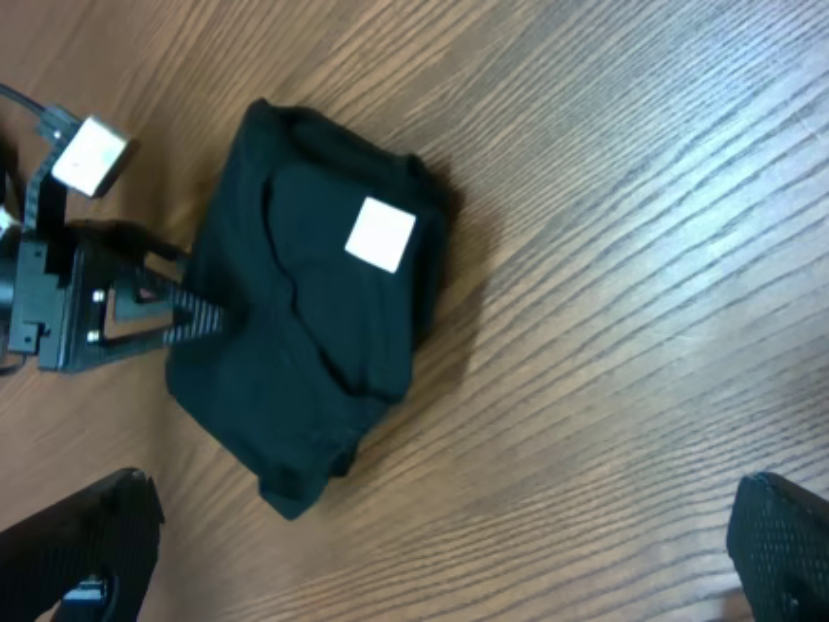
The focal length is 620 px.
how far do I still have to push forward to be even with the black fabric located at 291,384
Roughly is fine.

24 cm

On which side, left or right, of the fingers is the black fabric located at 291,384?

left

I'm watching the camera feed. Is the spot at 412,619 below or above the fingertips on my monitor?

below

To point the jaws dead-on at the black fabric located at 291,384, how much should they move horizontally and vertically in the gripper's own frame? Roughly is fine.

9 cm left / 14 cm down

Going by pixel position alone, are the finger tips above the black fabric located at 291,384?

no

